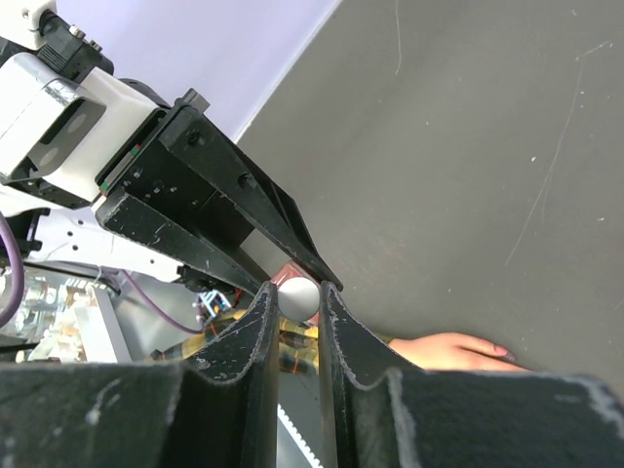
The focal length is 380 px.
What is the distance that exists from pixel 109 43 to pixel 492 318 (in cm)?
74.4

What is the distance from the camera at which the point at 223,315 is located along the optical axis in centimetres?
63.6

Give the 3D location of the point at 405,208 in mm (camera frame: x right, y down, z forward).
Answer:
(145, -45, 594)

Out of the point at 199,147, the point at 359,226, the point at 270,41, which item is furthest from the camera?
the point at 270,41

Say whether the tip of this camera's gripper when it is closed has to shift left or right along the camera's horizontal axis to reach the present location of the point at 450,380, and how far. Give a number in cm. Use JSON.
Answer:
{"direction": "right", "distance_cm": 1.6}

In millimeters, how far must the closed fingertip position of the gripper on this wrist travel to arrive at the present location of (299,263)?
64

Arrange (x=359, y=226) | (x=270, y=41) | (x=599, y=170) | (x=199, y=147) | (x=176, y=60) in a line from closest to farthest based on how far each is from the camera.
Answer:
(x=199, y=147)
(x=599, y=170)
(x=359, y=226)
(x=176, y=60)
(x=270, y=41)

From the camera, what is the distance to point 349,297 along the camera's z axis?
60.1 cm

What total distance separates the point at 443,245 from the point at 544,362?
19.1cm

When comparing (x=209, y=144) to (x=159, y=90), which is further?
(x=159, y=90)

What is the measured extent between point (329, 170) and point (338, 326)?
609mm

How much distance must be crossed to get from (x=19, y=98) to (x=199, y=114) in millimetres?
69

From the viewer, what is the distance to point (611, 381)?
413 millimetres

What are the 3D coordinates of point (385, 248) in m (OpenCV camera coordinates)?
(0.114, 0.017, 0.593)

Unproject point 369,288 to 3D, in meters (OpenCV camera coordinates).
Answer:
(0.088, 0.078, 0.588)

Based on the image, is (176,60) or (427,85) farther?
(176,60)

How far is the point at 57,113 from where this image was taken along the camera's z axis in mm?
137

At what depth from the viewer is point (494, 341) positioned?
1.577 ft

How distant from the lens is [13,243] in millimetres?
284

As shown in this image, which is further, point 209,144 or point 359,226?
point 359,226

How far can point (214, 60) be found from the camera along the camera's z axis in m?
0.777

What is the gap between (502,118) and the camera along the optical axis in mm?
555

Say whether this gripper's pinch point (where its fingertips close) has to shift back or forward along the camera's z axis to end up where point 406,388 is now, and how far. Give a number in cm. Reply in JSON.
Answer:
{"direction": "back", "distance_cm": 11.6}

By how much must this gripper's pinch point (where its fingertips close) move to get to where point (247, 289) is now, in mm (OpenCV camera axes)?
(-32, 8, 61)

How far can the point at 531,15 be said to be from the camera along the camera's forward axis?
0.575 metres

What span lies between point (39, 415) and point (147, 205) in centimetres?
16.6

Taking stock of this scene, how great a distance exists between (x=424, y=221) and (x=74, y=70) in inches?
19.80
